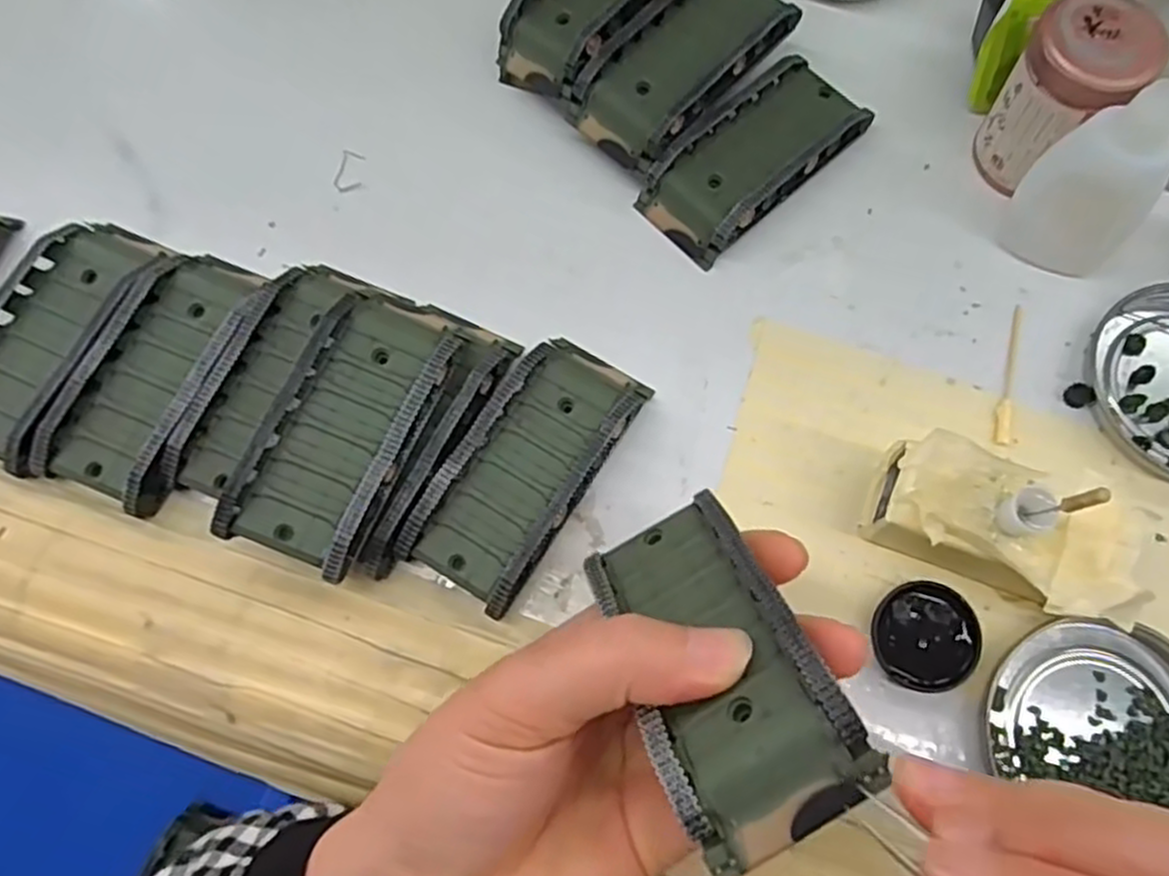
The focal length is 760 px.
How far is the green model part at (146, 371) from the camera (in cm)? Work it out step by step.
Edge pixels: (206, 257), (99, 491)
Physical size ≈ 9.4 cm
Size in pixels = √((206 - 99)² + (491 - 257)²) = 257 px
Depth = focal length × physical size / size in pixels = 760 × 9.4 / 257 = 27.8 cm
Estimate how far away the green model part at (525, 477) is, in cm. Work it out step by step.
Edge pixels: (598, 358), (448, 579)
Physical size ≈ 9.5 cm
Size in pixels = √((598 - 448)² + (579 - 358)²) = 267 px
Depth = focal length × physical size / size in pixels = 760 × 9.5 / 267 = 27.0 cm
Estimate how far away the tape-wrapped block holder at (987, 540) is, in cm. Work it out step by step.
Edge pixels: (867, 502), (1152, 596)
Physical size ≈ 10.0 cm
Size in pixels = √((1152 - 867)² + (596 - 502)²) = 300 px
Depth = focal length × physical size / size in pixels = 760 × 10.0 / 300 = 25.3 cm
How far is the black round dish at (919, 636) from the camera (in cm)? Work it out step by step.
Edge pixels: (925, 580), (925, 693)
Physical size ≈ 3.9 cm
Size in pixels = 693 - 580 = 113 px
Depth = focal length × physical size / size in pixels = 760 × 3.9 / 113 = 26.2 cm
